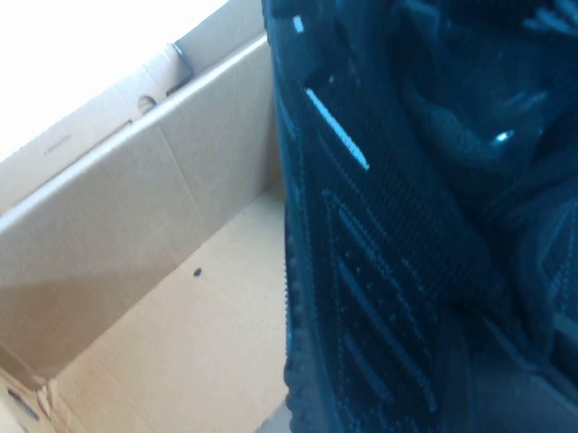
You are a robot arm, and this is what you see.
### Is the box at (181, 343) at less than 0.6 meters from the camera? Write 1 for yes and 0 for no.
1

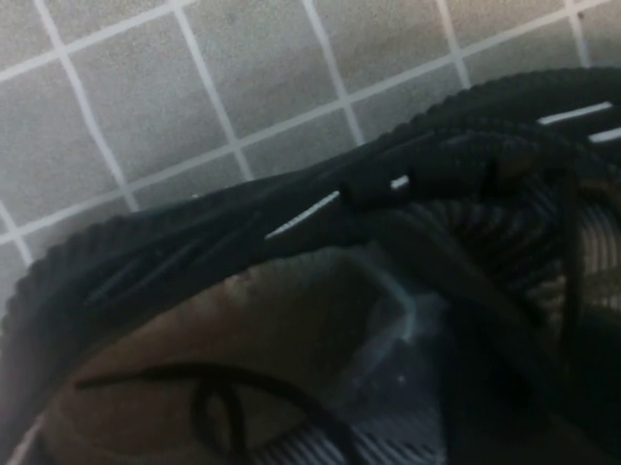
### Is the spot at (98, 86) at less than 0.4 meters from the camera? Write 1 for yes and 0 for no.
1

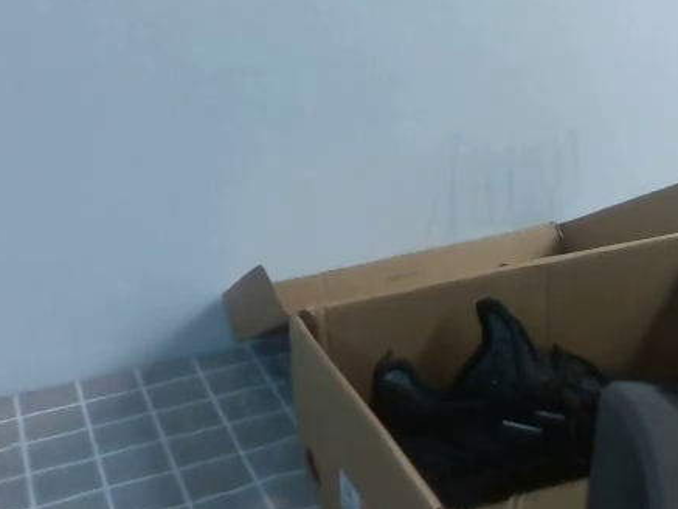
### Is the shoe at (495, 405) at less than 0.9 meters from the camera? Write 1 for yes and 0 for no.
1

